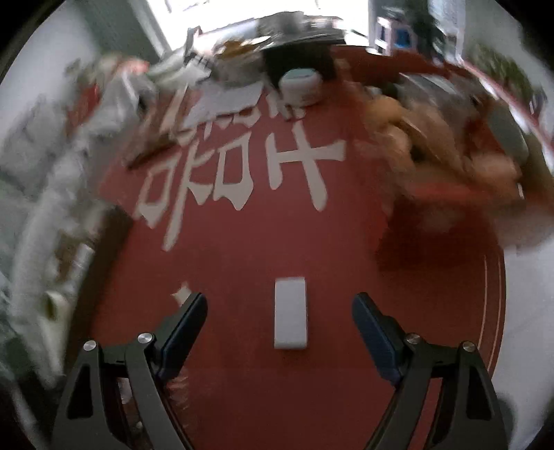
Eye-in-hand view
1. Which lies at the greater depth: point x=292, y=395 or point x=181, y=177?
point x=181, y=177
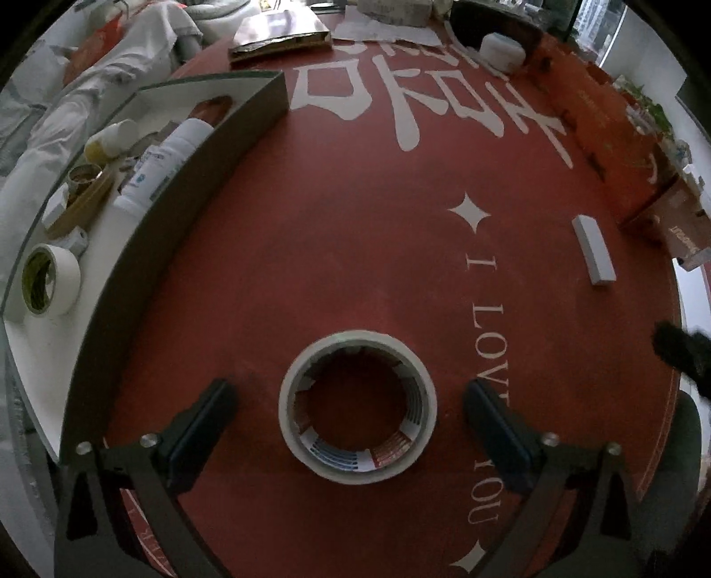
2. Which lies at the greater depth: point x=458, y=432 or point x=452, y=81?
point x=452, y=81
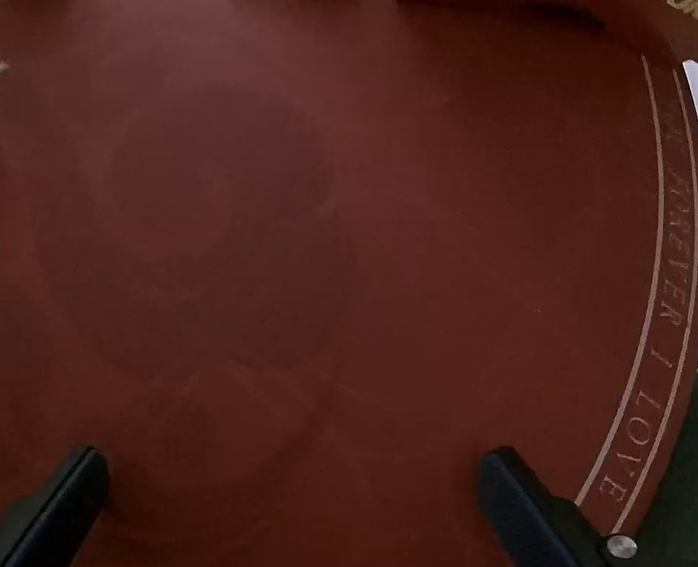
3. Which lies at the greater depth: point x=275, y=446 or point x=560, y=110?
point x=560, y=110
